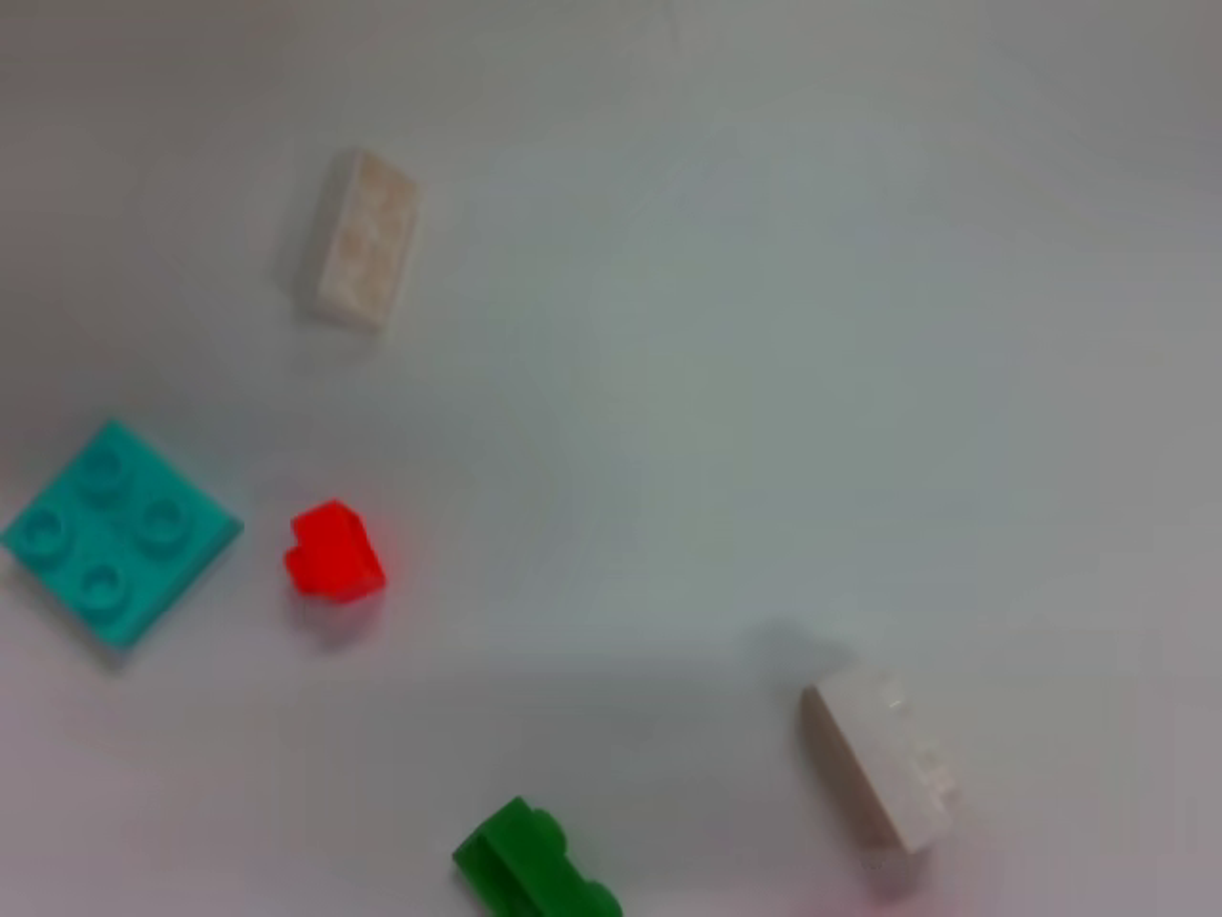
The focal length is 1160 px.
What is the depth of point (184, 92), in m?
0.247
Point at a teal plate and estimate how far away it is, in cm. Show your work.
Pixel: (119, 530)
Opposite edges: (57, 599), (179, 472)
Apparent size = √((179 − 57)² + (599 − 472)²) = 176 px
Actual size ≈ 3.2 cm
Distance from the camera = focal length × actual size ÷ apparent size = 1160 × 3.2 ÷ 176 = 21.1 cm
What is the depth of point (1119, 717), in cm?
21.0
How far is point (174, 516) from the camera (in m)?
0.218
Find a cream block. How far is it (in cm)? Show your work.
Pixel: (365, 241)
Opposite edges: (351, 322), (389, 164)
Apparent size = √((389 − 351)² + (322 − 164)²) = 163 px
Actual size ≈ 3.2 cm
Distance from the camera = focal length × actual size ÷ apparent size = 1160 × 3.2 ÷ 163 = 22.8 cm
